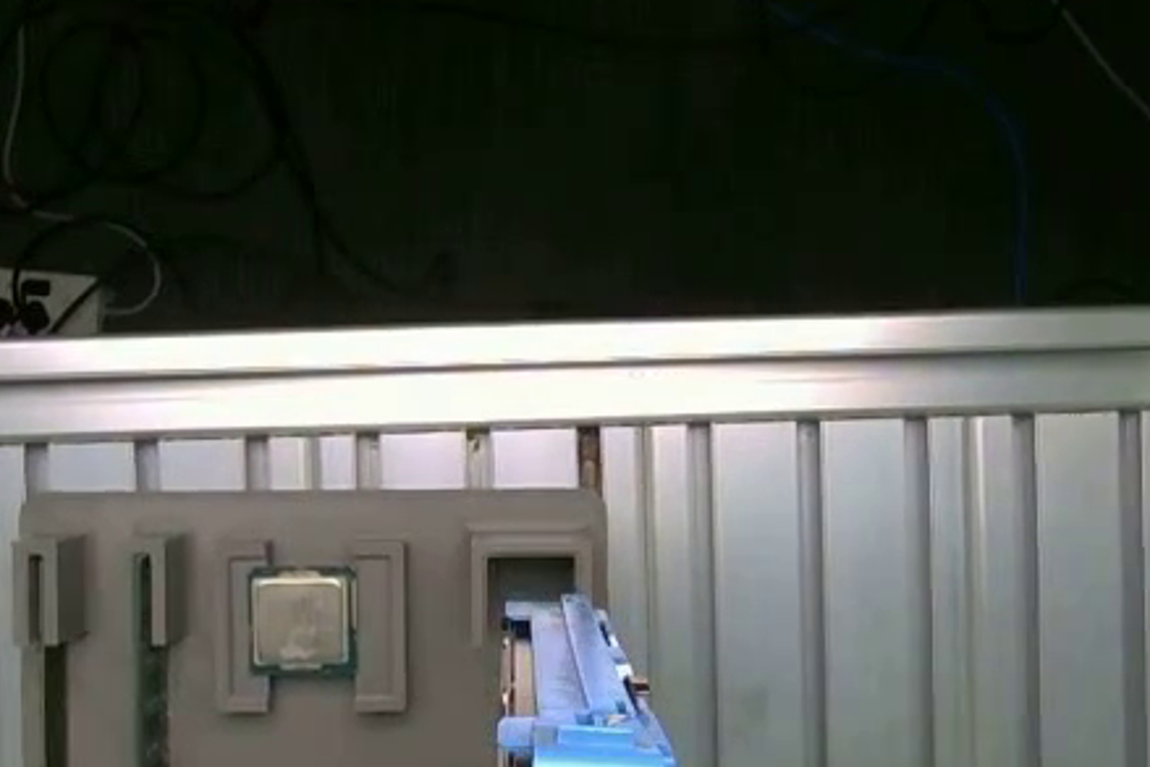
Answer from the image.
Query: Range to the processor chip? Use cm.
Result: 35.2 centimeters
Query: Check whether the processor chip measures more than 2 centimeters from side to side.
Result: Yes
